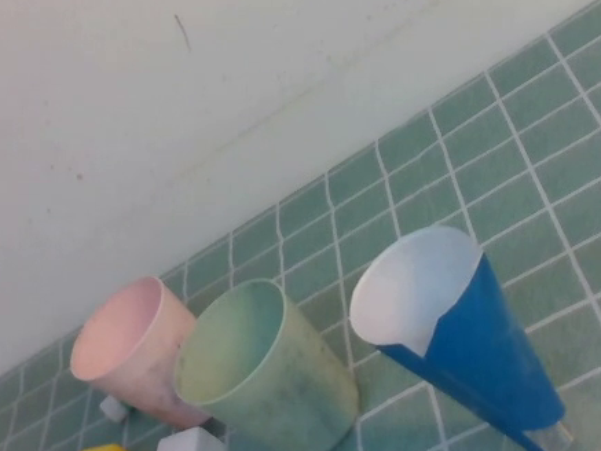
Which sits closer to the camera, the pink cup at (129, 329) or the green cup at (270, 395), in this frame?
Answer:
the green cup
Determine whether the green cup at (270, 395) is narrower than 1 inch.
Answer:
no
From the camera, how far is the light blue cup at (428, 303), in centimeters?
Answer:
35.2 centimeters
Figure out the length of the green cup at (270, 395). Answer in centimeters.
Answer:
10.7 centimeters
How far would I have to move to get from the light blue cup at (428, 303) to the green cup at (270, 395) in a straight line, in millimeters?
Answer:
118 millimeters
